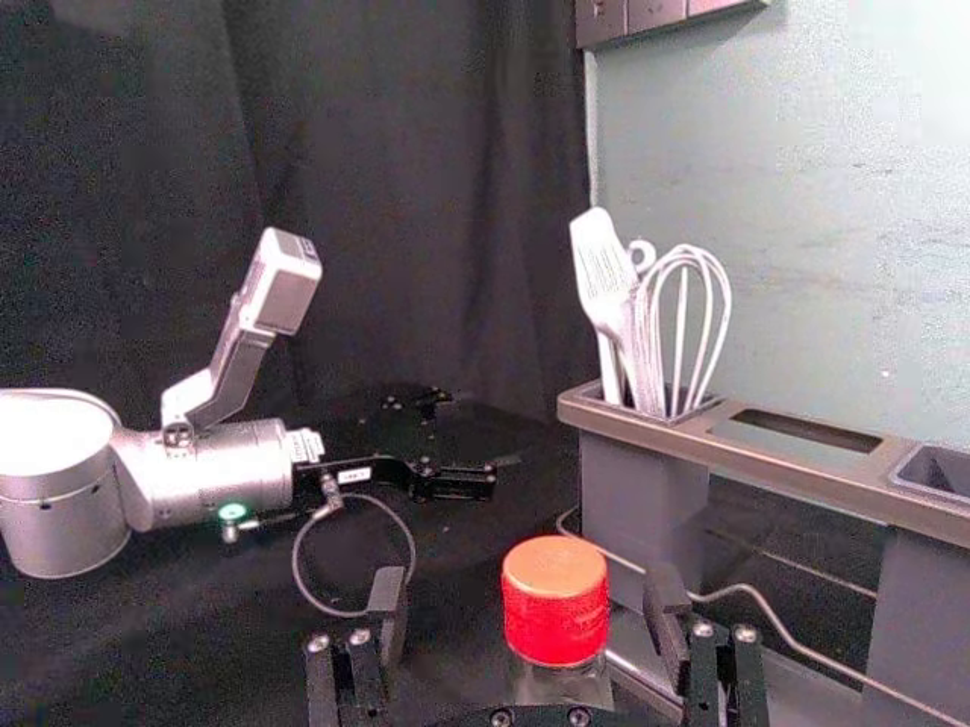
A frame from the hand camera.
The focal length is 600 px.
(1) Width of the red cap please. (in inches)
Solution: around 1.1 inches
